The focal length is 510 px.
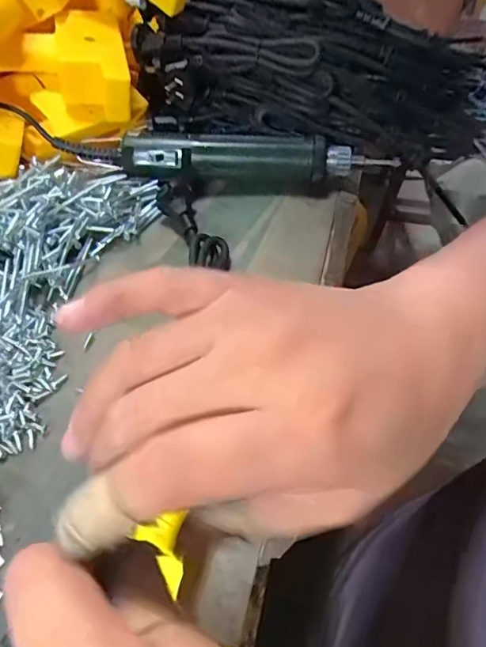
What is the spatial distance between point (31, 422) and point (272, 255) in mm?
234

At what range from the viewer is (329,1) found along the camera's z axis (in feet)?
2.145

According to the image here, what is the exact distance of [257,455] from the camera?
0.424ft

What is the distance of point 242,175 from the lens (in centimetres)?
49.3

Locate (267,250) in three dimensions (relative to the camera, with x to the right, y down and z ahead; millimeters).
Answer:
(22, -64, 443)

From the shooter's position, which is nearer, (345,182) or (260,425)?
(260,425)

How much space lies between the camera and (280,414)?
0.136 meters

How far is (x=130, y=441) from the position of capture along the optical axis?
13.9 centimetres

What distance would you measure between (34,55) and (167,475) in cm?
55.2

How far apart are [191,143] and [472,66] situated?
0.397 metres

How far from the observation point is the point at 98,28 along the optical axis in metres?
0.561

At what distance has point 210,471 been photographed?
0.128 m

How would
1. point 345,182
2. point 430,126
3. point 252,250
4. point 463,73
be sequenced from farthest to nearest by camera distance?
point 463,73 > point 430,126 > point 345,182 > point 252,250

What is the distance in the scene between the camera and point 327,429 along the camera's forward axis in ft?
0.440

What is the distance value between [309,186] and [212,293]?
0.358 meters

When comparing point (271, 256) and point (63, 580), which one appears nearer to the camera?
point (63, 580)

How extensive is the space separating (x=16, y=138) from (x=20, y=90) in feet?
0.547

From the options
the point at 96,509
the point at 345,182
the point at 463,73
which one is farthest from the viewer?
the point at 463,73

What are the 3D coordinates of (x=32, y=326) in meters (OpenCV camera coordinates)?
(-0.163, 0.002, 0.391)

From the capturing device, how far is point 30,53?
532mm

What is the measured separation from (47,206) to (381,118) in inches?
13.96

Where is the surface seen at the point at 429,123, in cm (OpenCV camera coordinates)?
(19.8, -21.2, 53.8)

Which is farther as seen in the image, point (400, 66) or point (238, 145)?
point (400, 66)
